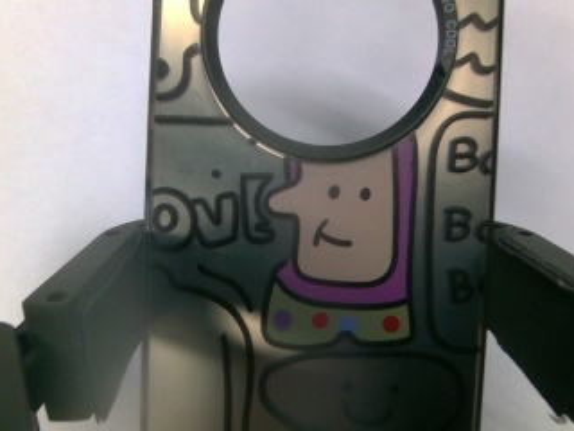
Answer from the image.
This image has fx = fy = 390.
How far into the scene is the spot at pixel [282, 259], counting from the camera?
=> 7.5 cm
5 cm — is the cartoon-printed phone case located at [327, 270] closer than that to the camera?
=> No
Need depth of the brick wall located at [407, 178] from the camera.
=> No brick wall in view, so I can't say.
